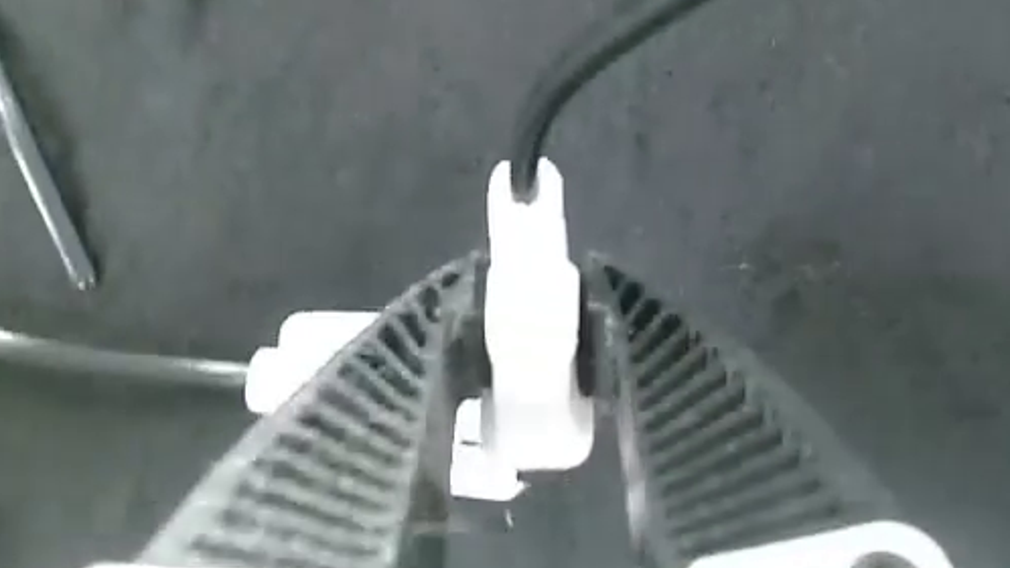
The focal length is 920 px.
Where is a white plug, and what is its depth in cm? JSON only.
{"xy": [538, 420], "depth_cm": 12.4}
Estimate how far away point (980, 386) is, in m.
0.176
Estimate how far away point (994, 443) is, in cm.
17.5
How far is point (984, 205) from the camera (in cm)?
18.1
